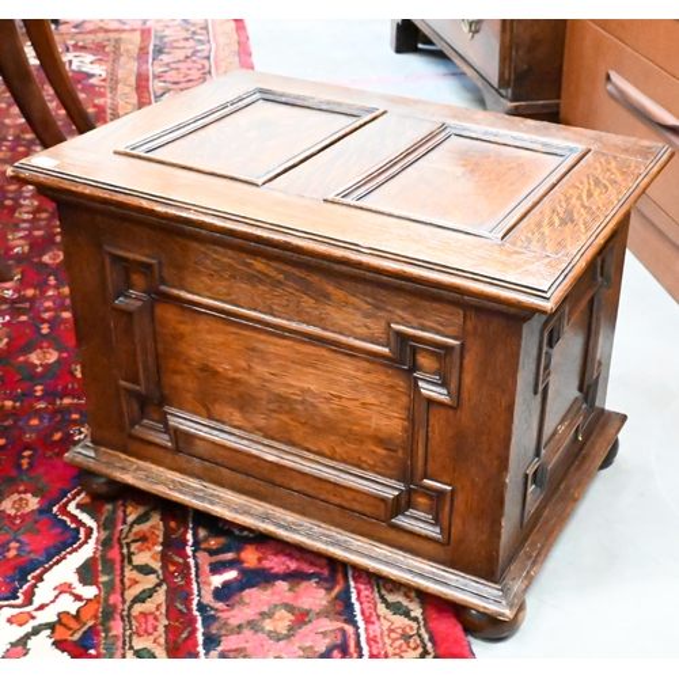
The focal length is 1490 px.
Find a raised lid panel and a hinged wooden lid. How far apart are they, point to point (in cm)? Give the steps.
Raised lid panel: at (253, 135), depth ≈ 169.6 cm
Hinged wooden lid: at (364, 179), depth ≈ 157.3 cm
Difference in the image plane ≈ 14.0 cm
Depth difference = 169.6 − 157.3 = 12.3 cm
Distance = √(difference in the image plane² + depth difference²) = √(14.0² + 12.3²) = 18.6 cm
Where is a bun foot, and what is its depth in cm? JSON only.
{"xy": [490, 624], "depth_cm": 157.1}
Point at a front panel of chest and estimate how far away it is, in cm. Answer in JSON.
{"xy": [277, 378], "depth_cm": 159.9}
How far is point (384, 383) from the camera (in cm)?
153.0
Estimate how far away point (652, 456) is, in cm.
188.4
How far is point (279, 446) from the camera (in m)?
1.64
